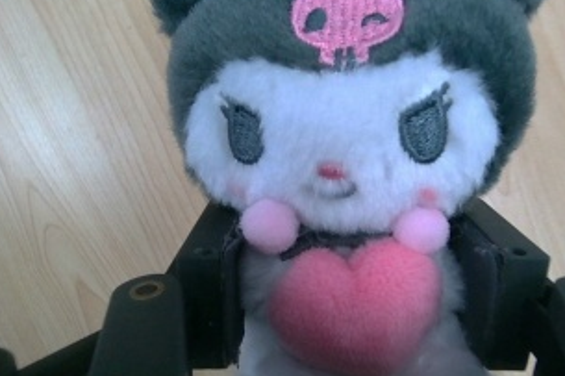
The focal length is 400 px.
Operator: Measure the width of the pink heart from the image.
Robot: 27 millimetres
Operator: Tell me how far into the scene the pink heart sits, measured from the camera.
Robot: 71 millimetres
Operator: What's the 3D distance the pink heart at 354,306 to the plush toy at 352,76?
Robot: 40 millimetres
